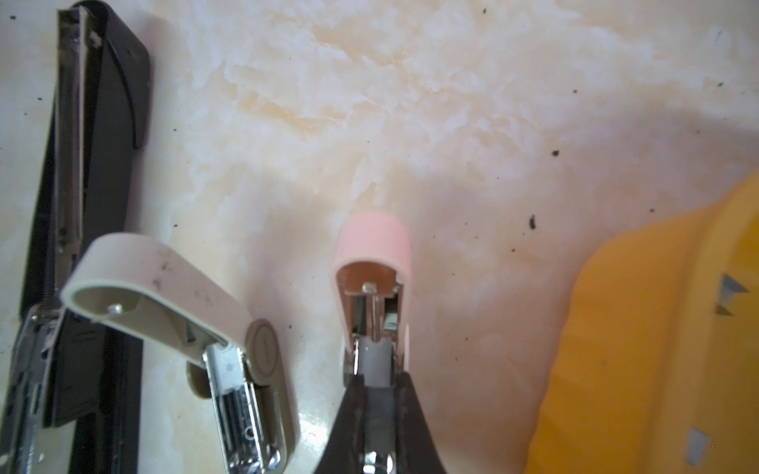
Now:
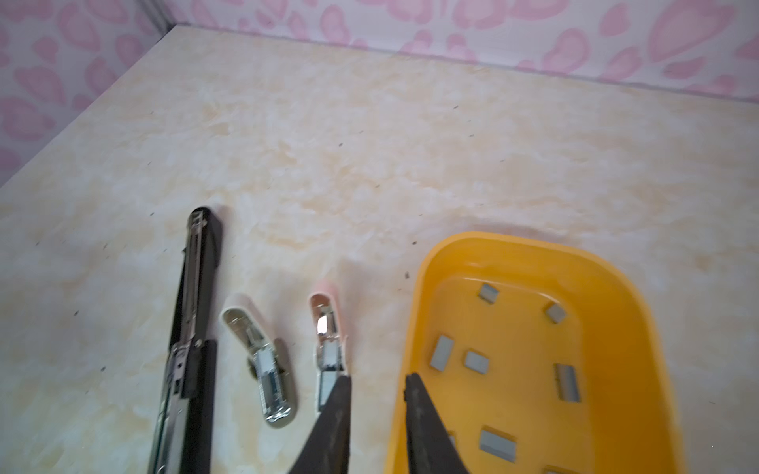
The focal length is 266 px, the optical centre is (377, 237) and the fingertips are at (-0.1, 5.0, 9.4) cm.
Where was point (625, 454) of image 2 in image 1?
out of view
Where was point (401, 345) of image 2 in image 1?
[510, 365]
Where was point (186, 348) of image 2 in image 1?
[59, 319]
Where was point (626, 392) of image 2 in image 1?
out of view
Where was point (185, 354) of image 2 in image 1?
[56, 330]
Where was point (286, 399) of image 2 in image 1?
[272, 439]
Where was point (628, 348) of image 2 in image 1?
out of view
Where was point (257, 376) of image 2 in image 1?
[210, 393]
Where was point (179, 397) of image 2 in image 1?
[40, 424]
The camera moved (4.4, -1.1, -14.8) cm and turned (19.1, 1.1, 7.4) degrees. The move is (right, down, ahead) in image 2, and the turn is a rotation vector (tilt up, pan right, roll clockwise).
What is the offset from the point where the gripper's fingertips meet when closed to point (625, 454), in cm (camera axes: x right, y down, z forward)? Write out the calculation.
Match in image 1: out of view, so can't triangulate
Estimated depth ≈ 18.5 cm
Right of the camera ≈ 17.4 cm
Down from the camera ≈ 14.2 cm
From the fingertips = (right, down, depth) − fingertips = (17.4, 14.2, 18.5) − (-0.1, 5.0, 9.4) = (17.5, 9.2, 9.1) cm
Is that point where the fingertips would close? no
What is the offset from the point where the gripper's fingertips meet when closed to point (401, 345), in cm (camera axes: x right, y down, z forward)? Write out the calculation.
Match in image 1: (510, 365)
Lens distortion: small
Corrected for the turn = (510, 365) rotated by (-19.1, -1.1, -7.4) degrees = (561, 473)
Shift in x = 561 − 401 = 160 px
Pixels from centre = 561 − 377 = 184 px
Depth = (focal length × move right − pixels from centre × move ahead) / shift = (266 × 4.4 − 184 × (-14.8)) / 160 = (1170.4 − (-2723.2)) / 160 = 3893.6 / 160 = 24.3 cm
Right of the camera ≈ 2.2 cm
Down from the camera ≈ 9.2 cm
From the fingertips = (right, down, depth) − fingertips = (2.2, 9.2, 24.3) − (-0.1, 5.0, 9.4) = (2.3, 4.2, 14.9) cm
Is that point where the fingertips would close? no
